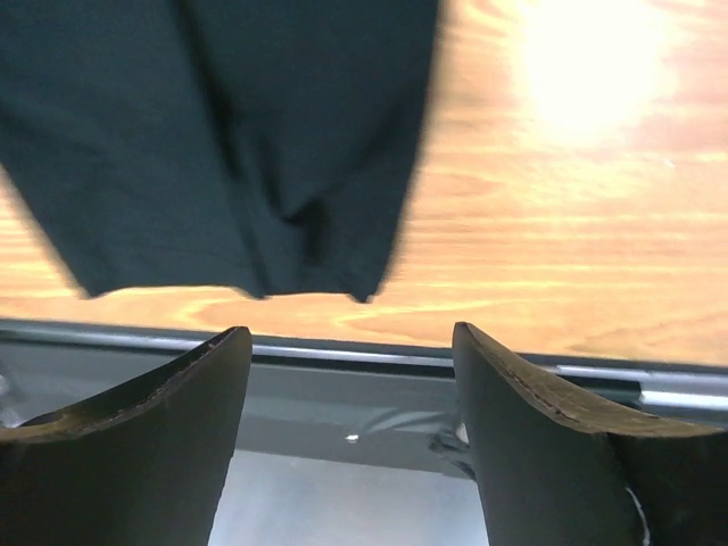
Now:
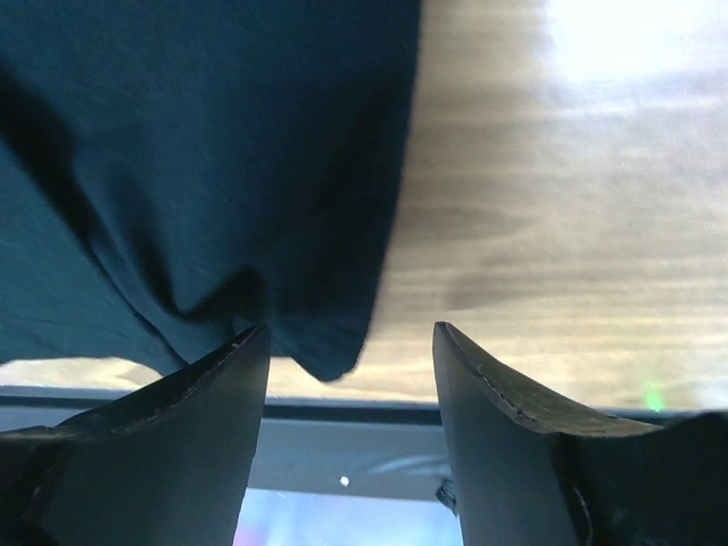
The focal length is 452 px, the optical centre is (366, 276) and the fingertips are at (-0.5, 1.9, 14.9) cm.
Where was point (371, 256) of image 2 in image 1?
[393, 206]
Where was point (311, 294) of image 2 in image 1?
[351, 229]
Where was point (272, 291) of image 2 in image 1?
[329, 227]
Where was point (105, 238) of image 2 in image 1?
[243, 174]
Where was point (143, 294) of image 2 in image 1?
[261, 207]
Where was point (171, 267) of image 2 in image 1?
[282, 189]
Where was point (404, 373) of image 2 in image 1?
[409, 314]
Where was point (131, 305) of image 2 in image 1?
[241, 228]
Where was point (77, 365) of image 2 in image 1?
[169, 299]
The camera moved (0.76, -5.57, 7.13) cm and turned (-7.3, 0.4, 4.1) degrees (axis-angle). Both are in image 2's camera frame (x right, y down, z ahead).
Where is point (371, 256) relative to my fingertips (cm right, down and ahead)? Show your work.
Match in image 1: (393, 206)
Lens distortion: small
Corrected for the turn = (393, 206) rotated by (7.3, -0.4, -4.1) degrees = (383, 144)
Disparity in y = 144 − 256 = -112 px
Pixels from centre = 144 − 276 = -132 px
Depth = (focal length × move down − pixels from centre × move ahead) / disparity = (452 × (-5.57) − (-132) × 7.13) / (-112) = (-2517.64 − (-941.16)) / (-112) = -1576.48 / (-112) = 14.1 cm
Right of the camera = (x − centre x) × depth / focal length = (371 − 366) × 14.1 / 452 = 0.2 cm
Down from the camera = (y − centre y) × depth / focal length = (256 − 276) × 14.1 / 452 = -0.6 cm
From the fingertips = (right, down, depth) − fingertips = (0.2, -0.6, 14.1) − (-0.5, 1.9, 14.9) = (0.7, -2.5, -0.8) cm
If I closed now, would that point be between the fingertips? no
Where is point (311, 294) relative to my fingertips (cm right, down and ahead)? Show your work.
Match in image 1: (351, 229)
Lens distortion: small
Corrected for the turn = (351, 229) rotated by (7.3, -0.4, -4.1) degrees = (342, 171)
Disparity in y = 171 − 294 = -123 px
Pixels from centre = 171 − 276 = -105 px
Depth = (focal length × move down − pixels from centre × move ahead) / disparity = (452 × (-5.57) − (-105) × 7.13) / (-123) = (-2517.64 − (-748.65)) / (-123) = -1768.99 / (-123) = 14.4 cm
Right of the camera = (x − centre x) × depth / focal length = (311 − 366) × 14.4 / 452 = -1.8 cm
Down from the camera = (y − centre y) × depth / focal length = (294 − 276) × 14.4 / 452 = 0.6 cm
From the fingertips = (right, down, depth) − fingertips = (-1.8, 0.6, 14.4) − (-0.5, 1.9, 14.9) = (-1.3, -1.3, -0.5) cm
If I closed now, would that point be between the fingertips? maybe
